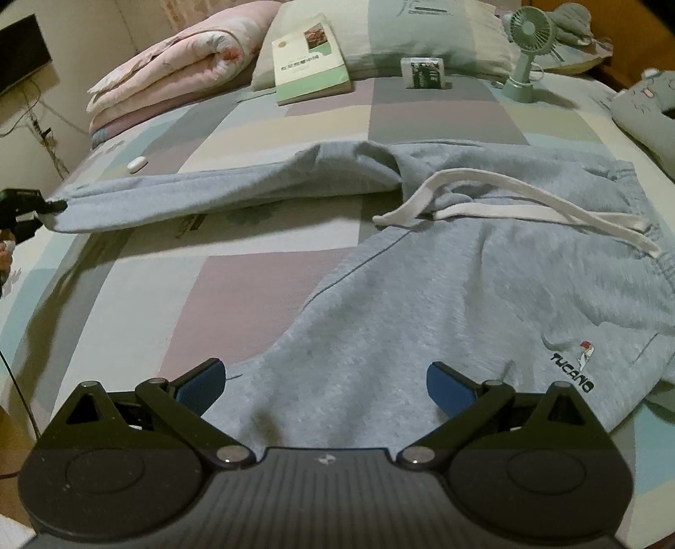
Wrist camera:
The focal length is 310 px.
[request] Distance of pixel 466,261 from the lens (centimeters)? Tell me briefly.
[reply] The distance between the lens and pixel 466,261 is 23.0 centimeters.
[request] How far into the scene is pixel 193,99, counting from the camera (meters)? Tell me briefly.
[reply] In camera coordinates, pixel 193,99 has a depth of 0.860 meters.
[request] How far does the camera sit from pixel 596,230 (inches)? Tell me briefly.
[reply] The camera is separated from pixel 596,230 by 8.7 inches.
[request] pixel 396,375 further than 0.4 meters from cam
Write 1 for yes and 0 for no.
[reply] 0
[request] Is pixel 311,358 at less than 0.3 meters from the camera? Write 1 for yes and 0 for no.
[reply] 1
